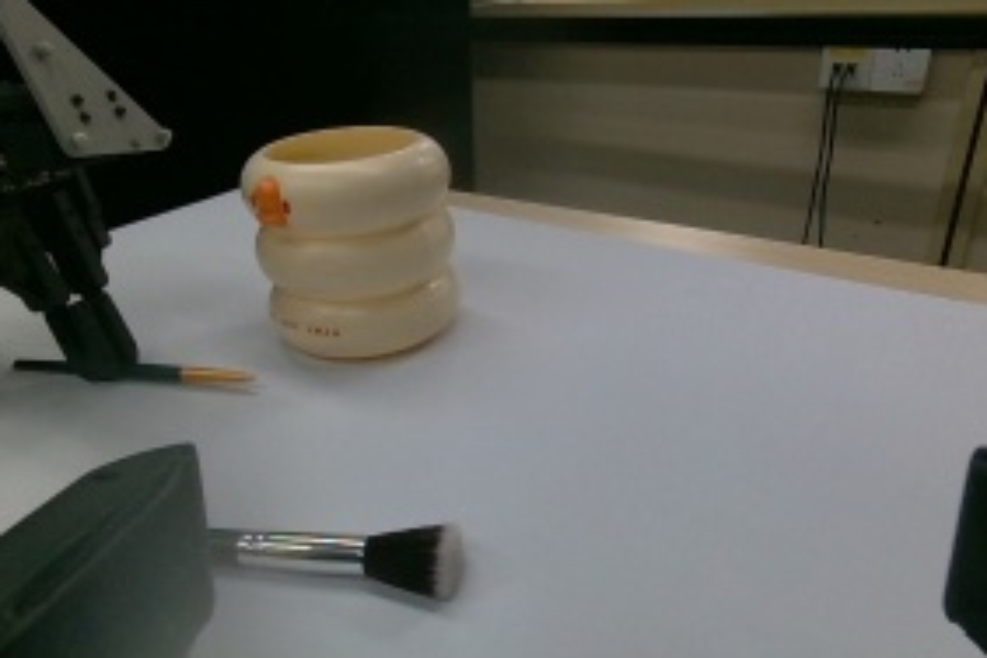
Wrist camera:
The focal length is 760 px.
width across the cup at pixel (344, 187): 9.6 cm
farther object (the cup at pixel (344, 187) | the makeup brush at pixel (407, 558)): the cup
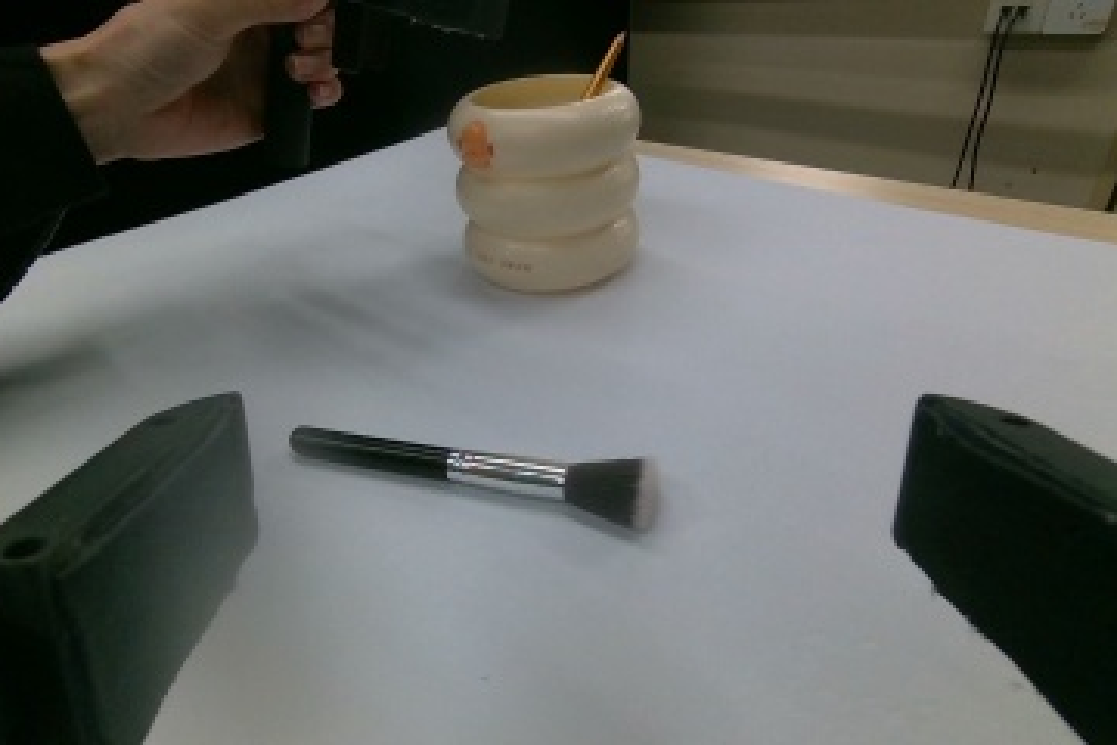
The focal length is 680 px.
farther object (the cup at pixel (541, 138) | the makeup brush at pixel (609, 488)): the cup
